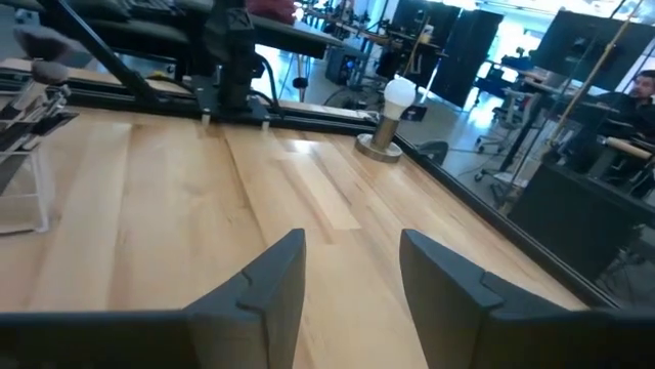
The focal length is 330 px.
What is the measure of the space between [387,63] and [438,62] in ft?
2.22

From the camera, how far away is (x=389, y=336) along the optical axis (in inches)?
11.71

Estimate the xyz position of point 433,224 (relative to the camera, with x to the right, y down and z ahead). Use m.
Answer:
(0.161, 0.056, 0.492)

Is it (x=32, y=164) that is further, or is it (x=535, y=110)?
(x=535, y=110)

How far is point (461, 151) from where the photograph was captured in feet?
12.60

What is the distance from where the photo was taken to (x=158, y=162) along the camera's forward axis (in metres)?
0.43

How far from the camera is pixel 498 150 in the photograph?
4.05m

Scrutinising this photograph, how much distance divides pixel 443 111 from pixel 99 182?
17.327 ft

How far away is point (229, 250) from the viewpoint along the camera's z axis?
1.089 ft

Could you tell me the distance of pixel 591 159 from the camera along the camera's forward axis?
2.45m

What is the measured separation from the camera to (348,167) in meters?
0.58

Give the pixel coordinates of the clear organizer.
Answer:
(25, 154)

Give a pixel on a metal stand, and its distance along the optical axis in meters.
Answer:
(394, 117), 0.642 meters

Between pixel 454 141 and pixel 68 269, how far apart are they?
4.27m

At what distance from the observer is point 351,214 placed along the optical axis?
0.45m

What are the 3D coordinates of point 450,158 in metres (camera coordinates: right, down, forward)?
(1.338, -0.303, 3.517)

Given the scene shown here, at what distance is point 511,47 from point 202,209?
4.61 m

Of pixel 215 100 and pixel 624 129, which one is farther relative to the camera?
pixel 624 129

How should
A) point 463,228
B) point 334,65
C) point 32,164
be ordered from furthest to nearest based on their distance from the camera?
point 334,65, point 463,228, point 32,164
